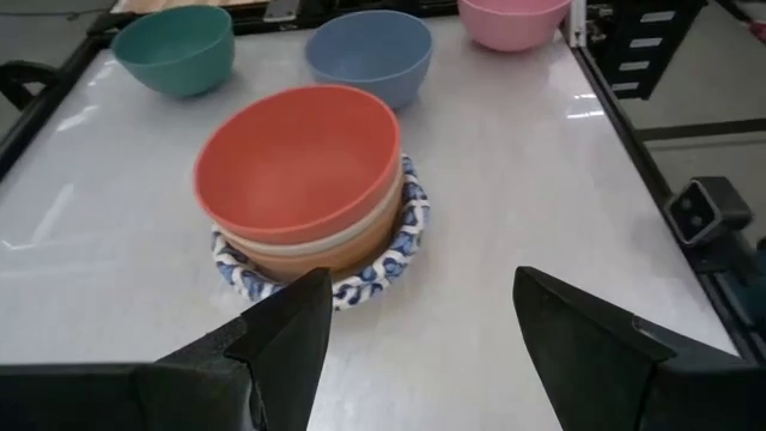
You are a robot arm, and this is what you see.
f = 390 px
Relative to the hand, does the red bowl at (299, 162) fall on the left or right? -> Left
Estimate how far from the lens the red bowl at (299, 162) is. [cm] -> 36 centimeters
